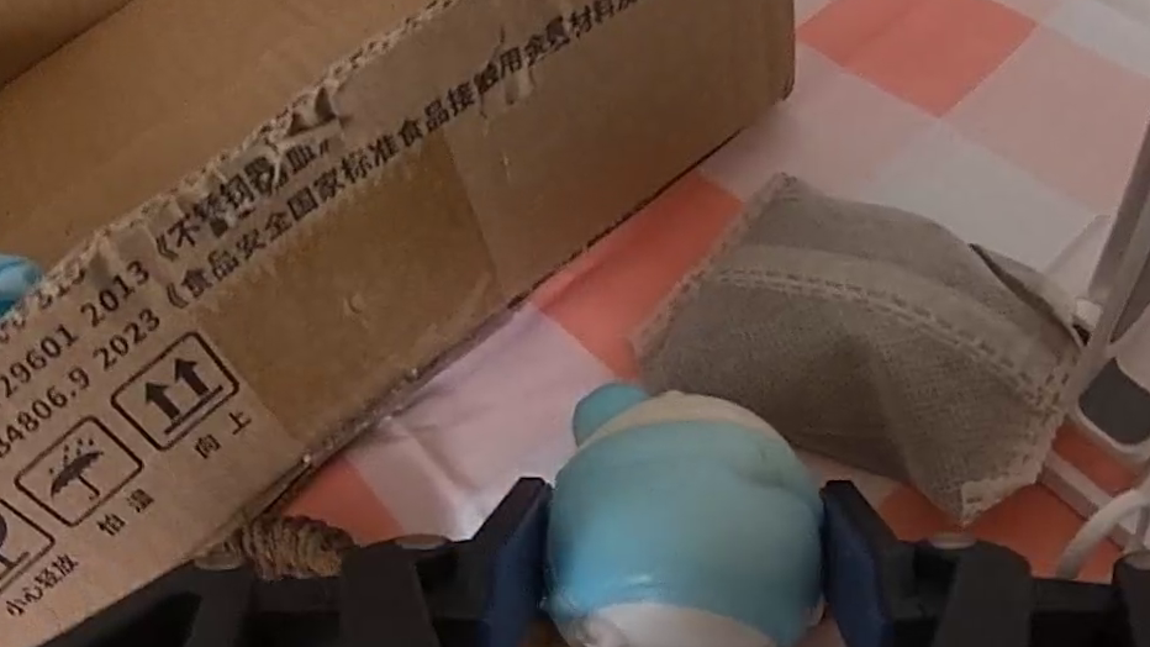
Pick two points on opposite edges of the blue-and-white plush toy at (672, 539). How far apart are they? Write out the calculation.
True size ≈ 4.0 cm
Endpoints: (549, 519), (821, 563)
Size in the image = √((821 - 549)² + (563 - 519)²) = 276 px
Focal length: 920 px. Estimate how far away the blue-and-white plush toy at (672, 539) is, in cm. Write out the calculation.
Depth = focal length × true size / size in the image = 920 × 4.0 / 276 = 13.3 cm
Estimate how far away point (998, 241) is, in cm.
21.1
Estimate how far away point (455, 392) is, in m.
0.196
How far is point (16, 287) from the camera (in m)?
0.176
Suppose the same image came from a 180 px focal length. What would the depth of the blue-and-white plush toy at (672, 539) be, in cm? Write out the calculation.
Depth = focal length × true size / size in the image = 180 × 4.0 / 276 = 2.6 cm
